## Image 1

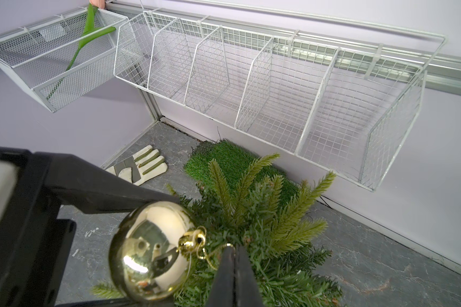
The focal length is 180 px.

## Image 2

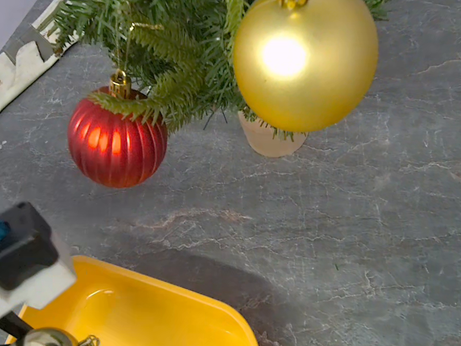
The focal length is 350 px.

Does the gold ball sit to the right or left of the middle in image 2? Right
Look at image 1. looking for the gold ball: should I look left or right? Left
